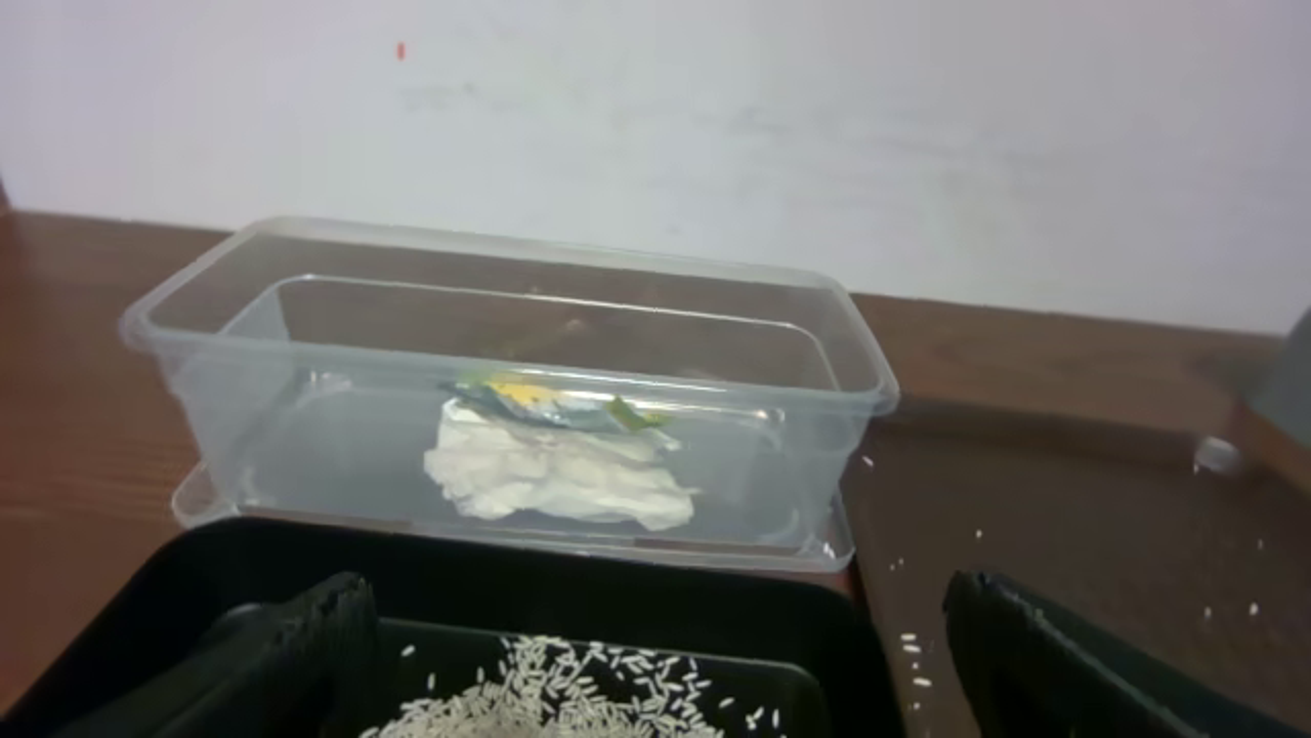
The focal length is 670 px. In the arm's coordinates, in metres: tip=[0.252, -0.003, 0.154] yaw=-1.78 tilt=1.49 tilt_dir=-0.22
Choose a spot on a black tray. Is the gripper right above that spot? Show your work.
Black tray: at (781, 642)
Where the gripper would land: below the image
Offset right in the image ~ 0.072 m
Offset up in the image ~ 0.114 m
Image right, in the arm's axes = (cos(yaw), sin(yaw)) = (cos(-1.78), sin(-1.78)) = (-0.208, -0.978)
Image up, in the arm's axes = (-sin(yaw), cos(yaw)) = (0.978, -0.208)
Move = offset right * image right + offset up * image up = 0.072 * (-0.208, -0.978) + 0.114 * (0.978, -0.208) = (0.097, -0.094) m
New position = tip + move = (0.252, -0.003) + (0.097, -0.094) = (0.349, -0.097) m
Distance to move = sqrt(0.097**2 + (-0.094)**2) = 0.135 m
Lined up (within 0.02 m)? 0.135 >= 0.02, so no
